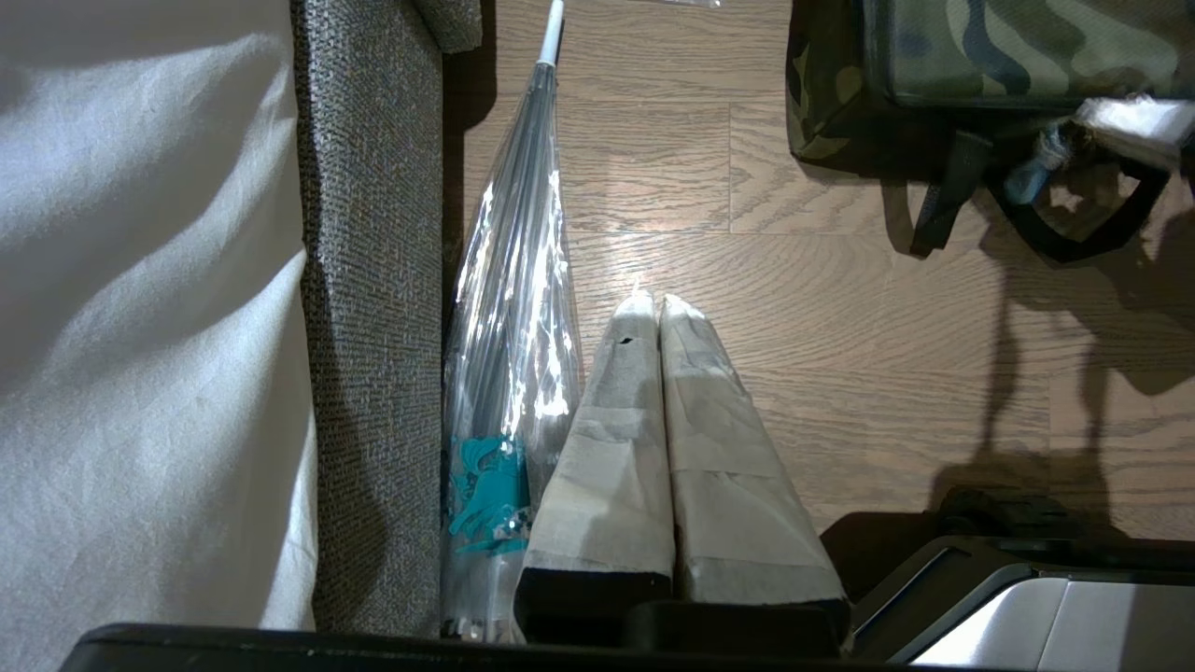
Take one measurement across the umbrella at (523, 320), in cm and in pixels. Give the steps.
Physical size ≈ 11.2 cm
Edge pixels: (453, 319), (575, 321)
Size in the image = √((575 − 453)² + (321 − 319)²) = 122 px
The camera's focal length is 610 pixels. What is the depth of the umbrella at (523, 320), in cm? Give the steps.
Distance = focal length × physical size ÷ size in the image = 610 × 11.2 ÷ 122 = 56.0 cm
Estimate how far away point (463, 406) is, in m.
0.52
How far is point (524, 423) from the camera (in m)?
0.52
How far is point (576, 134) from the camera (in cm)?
59.9
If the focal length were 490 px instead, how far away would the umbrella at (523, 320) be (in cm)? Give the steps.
Distance = focal length × physical size ÷ size in the image = 490 × 11.2 ÷ 122 = 45.0 cm
